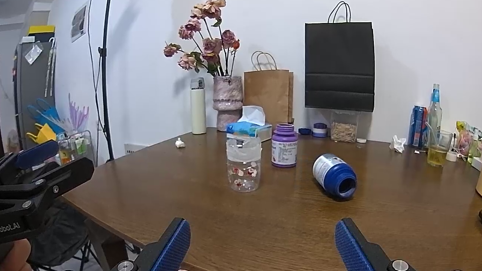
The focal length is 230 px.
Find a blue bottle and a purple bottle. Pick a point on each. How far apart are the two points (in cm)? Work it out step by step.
Blue bottle: at (336, 177), depth: about 37.6 cm
Purple bottle: at (283, 150), depth: about 53.0 cm
Gap in the image plane: about 9.2 cm
Depth gap = 53.0 - 37.6 = 15.4 cm
Total distance = sqrt(gap in the image plane^2 + depth gap^2) = sqrt(9.2^2 + 15.4^2) = 17.9 cm
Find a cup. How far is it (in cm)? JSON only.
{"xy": [243, 165], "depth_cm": 39.8}
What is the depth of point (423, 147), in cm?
72.9
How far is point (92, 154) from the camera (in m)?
1.538
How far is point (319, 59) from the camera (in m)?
0.733
